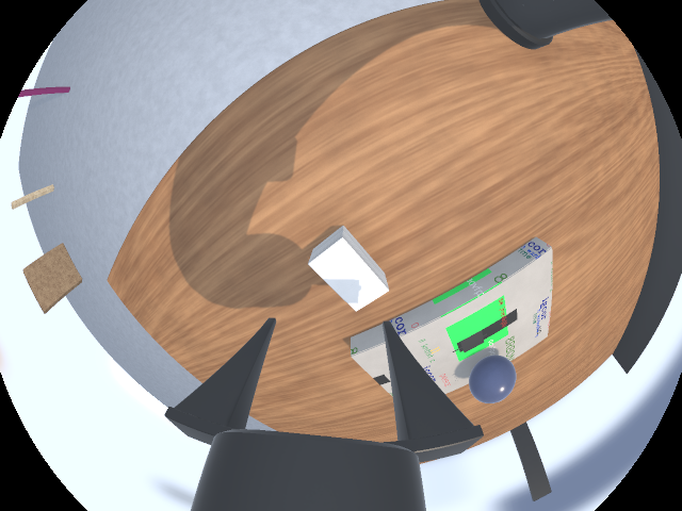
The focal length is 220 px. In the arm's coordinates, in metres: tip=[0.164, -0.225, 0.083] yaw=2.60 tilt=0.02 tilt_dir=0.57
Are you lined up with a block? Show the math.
Block: pixel (348, 269)
Spot straight below the gripper: (332, 284)
Error right in the image ≈ 0.013 m
Error up in the image ≈ 0.014 m
Image right, in the arm's axes = (cos(yaw), sin(yaw)) = (cos(2.60), sin(2.60)) = (-0.857, 0.516)
Image up, in the arm's axes = (-sin(yaw), cos(yaw)) = (-0.516, -0.857)
Move = error right × image right + error up × image up = 0.013 × (-0.857, 0.516) + 0.014 × (-0.516, -0.857) = (-0.018, -0.005) m
Target = tip + move = (0.164, -0.225) + (-0.018, -0.005) = (0.146, -0.230) m
Length of the move = √((-0.018)² + (-0.005)²) = 0.019 m
Lined up (within 0.02 m)? 0.019 < 0.02, so yes
